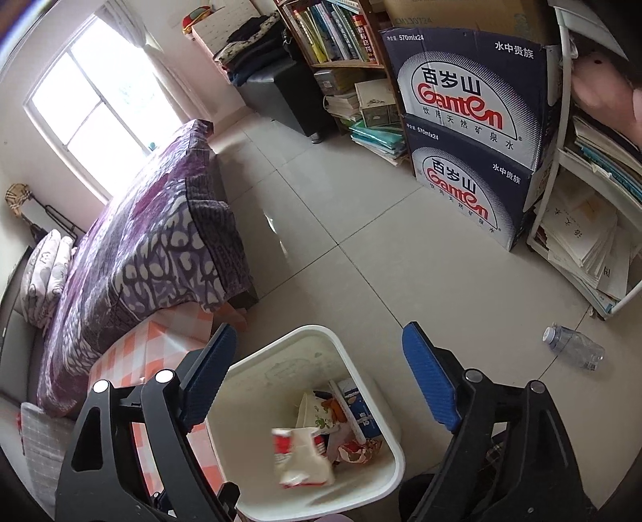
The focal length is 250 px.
(1) Need depth of the spot at (479, 205) from the camera.
Solution: It's about 48.6 cm away.
(2) Compared to the spot at (429, 92), how much farther from the lens is the spot at (450, 238)?
Solution: Approximately 16.6 cm.
(3) Estimate the distance that separates the spot at (465, 389) and the spot at (429, 92).
Solution: Roughly 55.0 cm in a straight line.
(4) How far from the camera would you say the spot at (318, 296) is?
Solution: About 62.8 cm.
